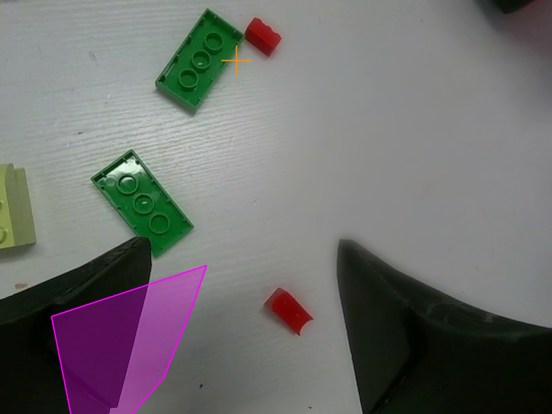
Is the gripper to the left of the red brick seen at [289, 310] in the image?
Yes

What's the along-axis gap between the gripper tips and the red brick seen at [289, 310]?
3.2 centimeters

